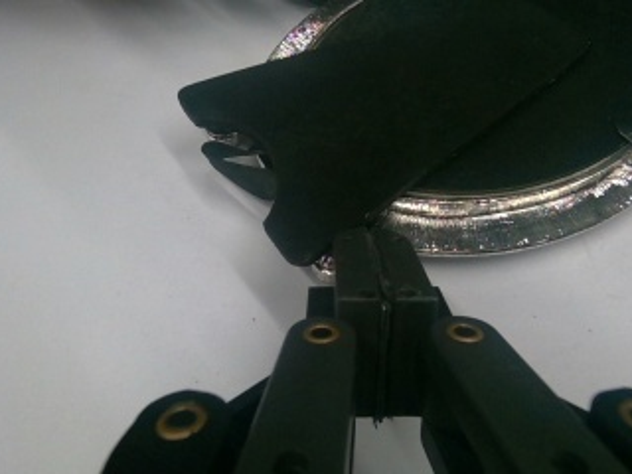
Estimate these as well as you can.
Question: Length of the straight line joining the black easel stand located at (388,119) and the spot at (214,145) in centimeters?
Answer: approx. 5.0 centimeters

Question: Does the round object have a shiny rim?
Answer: Yes, a shiny silver one.

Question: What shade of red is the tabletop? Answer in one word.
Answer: White

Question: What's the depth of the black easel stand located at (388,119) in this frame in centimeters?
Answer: approx. 11.9 centimeters

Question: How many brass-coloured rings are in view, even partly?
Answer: There are four brass-coloured rings, one of them cut off at the right edge.

